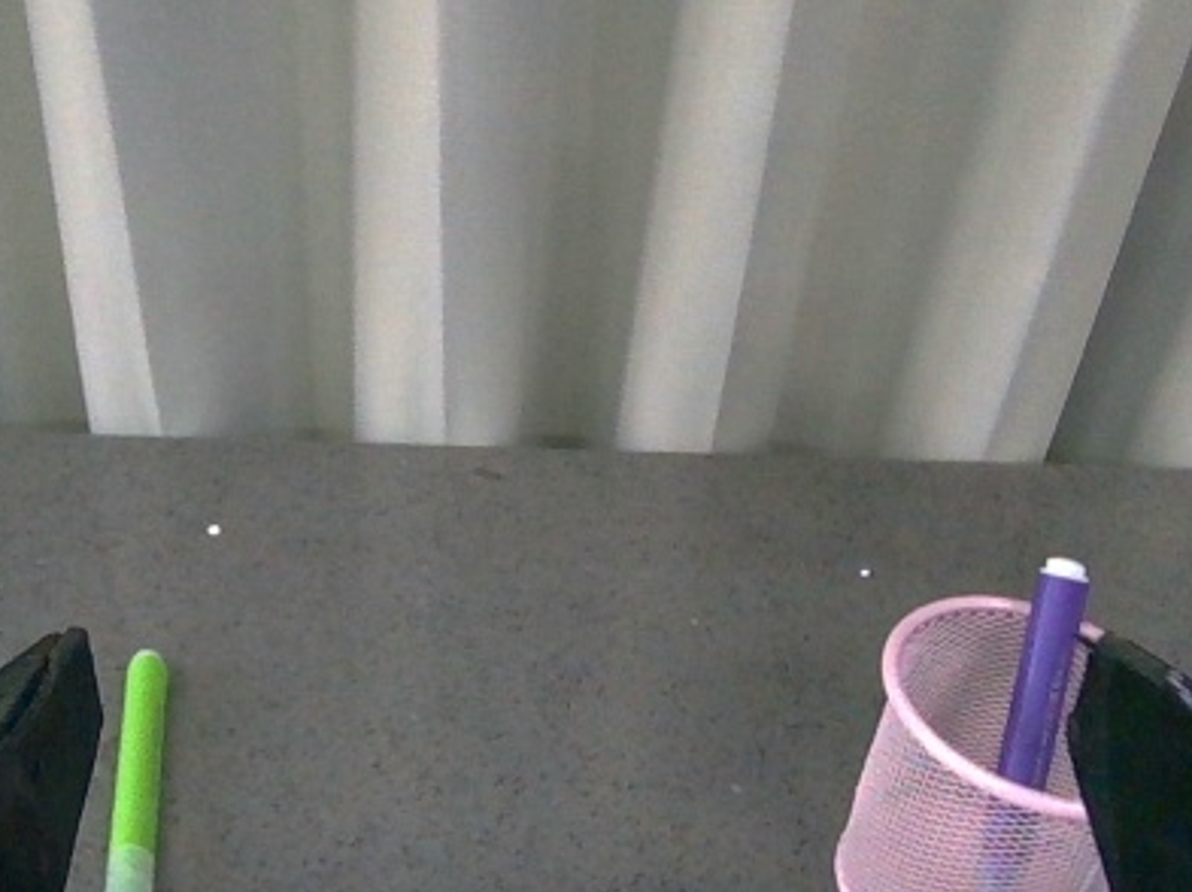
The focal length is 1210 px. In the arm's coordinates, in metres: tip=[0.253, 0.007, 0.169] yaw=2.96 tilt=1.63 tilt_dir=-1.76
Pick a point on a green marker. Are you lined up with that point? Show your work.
Green marker: at (134, 802)
Where the gripper would land if lowered straight down: below the image
Error right in the image ≈ -0.118 m
Error up in the image ≈ 0.242 m
Image right, in the arm's axes = (cos(yaw), sin(yaw)) = (cos(2.96), sin(2.96)) = (-0.984, 0.181)
Image up, in the arm's axes = (-sin(yaw), cos(yaw)) = (-0.181, -0.984)
Move = error right × image right + error up × image up = -0.118 × (-0.984, 0.181) + 0.242 × (-0.181, -0.984) = (0.072, -0.259) m
Target = tip + move = (0.253, 0.007) + (0.072, -0.259) = (0.325, -0.252) m
Length of the move = √(0.072² + (-0.259)²) = 0.269 m
Lined up (within 0.02 m)? 0.269 ≥ 0.02, so no
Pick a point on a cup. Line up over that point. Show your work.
Cup: at (975, 851)
Where the gripper would land if lowered straight down: below the image
Error right in the image ≈ 0.147 m
Error up in the image ≈ 0.178 m
Image right, in the arm's axes = (cos(yaw), sin(yaw)) = (cos(2.96), sin(2.96)) = (-0.984, 0.181)
Image up, in the arm's axes = (-sin(yaw), cos(yaw)) = (-0.181, -0.984)
Move = error right × image right + error up × image up = 0.147 × (-0.984, 0.181) + 0.178 × (-0.181, -0.984) = (-0.177, -0.149) m
Target = tip + move = (0.253, 0.007) + (-0.177, -0.149) = (0.076, -0.142) m
Length of the move = √((-0.177)² + (-0.149)²) = 0.231 m
Lined up before the move (within 0.02 m)? 0.231 ≥ 0.02, so no
